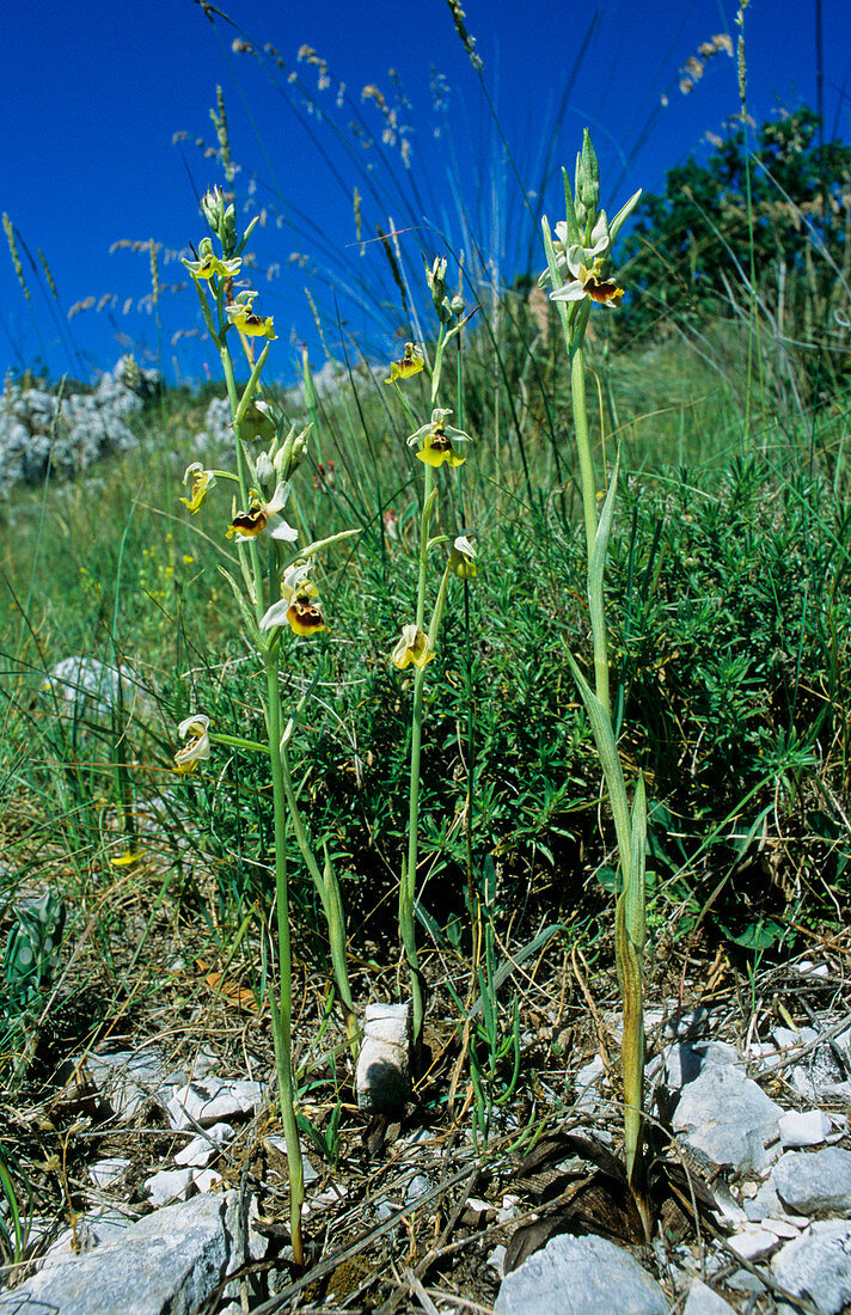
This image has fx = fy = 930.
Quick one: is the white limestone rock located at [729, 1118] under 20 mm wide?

No.

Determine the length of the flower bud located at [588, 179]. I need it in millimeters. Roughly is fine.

Around 27 mm.

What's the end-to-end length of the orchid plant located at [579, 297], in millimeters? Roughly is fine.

Around 324 mm.

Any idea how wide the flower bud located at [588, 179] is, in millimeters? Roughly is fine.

Around 7 mm.

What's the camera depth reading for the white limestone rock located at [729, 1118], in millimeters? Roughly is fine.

Around 304 mm.

